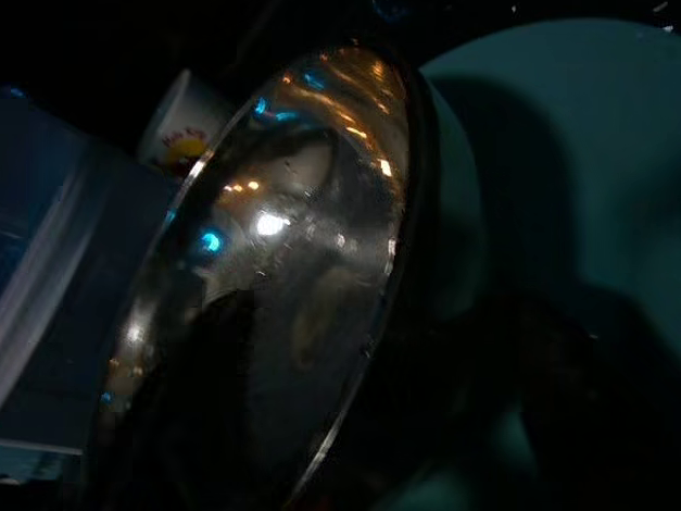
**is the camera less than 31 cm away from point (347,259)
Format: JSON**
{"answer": true}

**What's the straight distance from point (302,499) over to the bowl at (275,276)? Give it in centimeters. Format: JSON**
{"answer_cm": 11.9}

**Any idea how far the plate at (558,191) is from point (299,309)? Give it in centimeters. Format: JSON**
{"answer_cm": 9.6}

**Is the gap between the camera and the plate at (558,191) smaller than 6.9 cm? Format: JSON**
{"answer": false}

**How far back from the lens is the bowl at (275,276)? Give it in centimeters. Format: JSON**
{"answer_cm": 18.4}

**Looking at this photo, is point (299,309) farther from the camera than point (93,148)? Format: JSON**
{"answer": false}

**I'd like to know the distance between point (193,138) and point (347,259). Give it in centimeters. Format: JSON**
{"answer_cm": 23.0}

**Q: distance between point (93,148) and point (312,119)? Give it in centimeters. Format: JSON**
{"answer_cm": 21.6}

